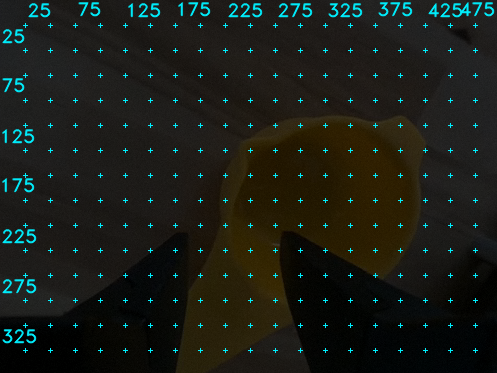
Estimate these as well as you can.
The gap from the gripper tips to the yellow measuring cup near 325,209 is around 6 cm.
